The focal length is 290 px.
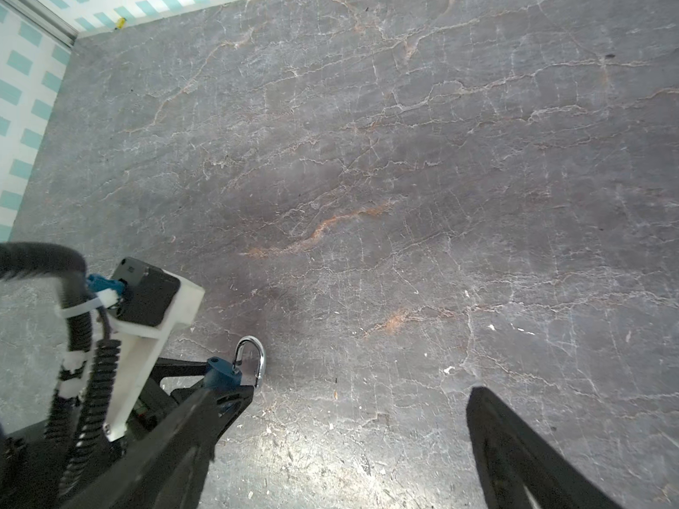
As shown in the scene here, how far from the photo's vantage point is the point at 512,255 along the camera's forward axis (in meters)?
0.237

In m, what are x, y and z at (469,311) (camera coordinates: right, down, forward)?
(0.108, 0.044, 0.241)

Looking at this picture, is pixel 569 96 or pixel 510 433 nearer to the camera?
pixel 510 433

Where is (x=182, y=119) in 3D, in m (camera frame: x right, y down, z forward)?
(-0.219, -0.177, 0.406)

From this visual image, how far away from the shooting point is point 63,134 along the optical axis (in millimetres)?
510

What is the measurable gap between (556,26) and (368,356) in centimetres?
32.6

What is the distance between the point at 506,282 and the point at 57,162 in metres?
0.694

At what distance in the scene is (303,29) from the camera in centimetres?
35.6

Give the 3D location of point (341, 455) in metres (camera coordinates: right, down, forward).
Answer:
(0.002, 0.162, 0.258)

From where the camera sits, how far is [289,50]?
359 mm

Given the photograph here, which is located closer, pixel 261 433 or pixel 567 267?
pixel 567 267

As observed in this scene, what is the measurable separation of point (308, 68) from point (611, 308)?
14.32 inches

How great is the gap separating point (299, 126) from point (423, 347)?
0.843ft

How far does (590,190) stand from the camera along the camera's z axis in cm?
22.5

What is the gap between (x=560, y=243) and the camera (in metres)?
0.226

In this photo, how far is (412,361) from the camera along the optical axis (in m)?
0.250

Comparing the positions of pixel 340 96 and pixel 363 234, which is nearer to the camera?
pixel 363 234

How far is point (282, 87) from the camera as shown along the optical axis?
352 millimetres

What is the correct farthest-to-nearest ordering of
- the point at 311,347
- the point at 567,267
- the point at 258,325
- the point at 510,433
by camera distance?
the point at 258,325 > the point at 311,347 > the point at 567,267 > the point at 510,433

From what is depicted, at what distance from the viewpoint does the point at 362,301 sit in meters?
0.274

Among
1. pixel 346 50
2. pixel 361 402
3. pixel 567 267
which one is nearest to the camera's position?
pixel 567 267

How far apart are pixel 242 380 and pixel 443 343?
20.1cm

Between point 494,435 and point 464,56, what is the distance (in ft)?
1.027
